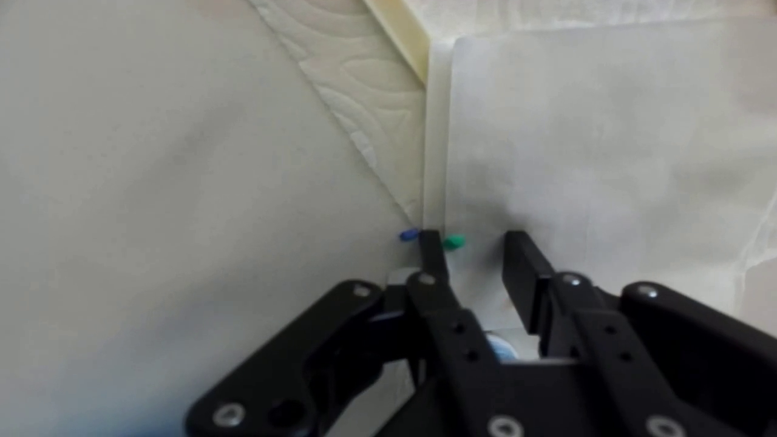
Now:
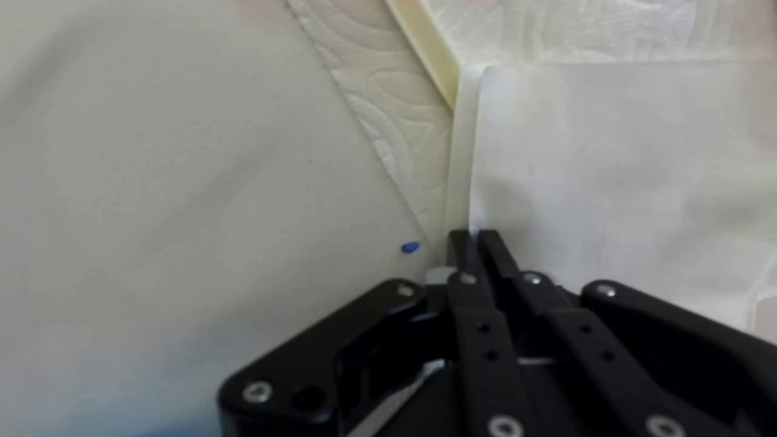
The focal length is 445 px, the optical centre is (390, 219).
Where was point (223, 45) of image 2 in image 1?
[178, 42]
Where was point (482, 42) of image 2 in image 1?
[457, 21]
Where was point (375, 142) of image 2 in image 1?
[352, 134]
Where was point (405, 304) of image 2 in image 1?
on the gripper
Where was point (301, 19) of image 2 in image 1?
[260, 10]
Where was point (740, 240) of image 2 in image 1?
[729, 206]
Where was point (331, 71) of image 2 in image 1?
[299, 64]
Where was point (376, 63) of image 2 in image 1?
[346, 51]
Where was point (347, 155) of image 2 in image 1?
[323, 150]
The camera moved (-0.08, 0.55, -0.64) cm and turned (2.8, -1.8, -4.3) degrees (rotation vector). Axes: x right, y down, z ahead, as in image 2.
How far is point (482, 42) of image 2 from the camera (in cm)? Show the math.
Match in image 1: (457, 21)
Lens distortion: small
Without the rotation = (457, 21) rotated by (-2.8, 1.8, 4.3) degrees = (484, 51)
Parallax in y = 51 − 42 = 9 px, too small to triangulate
Depth ≈ 14.2 cm
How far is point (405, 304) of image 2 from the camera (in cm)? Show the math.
Match in image 1: it moves with the camera, so can't triangulate
Depth ≈ 11.9 cm
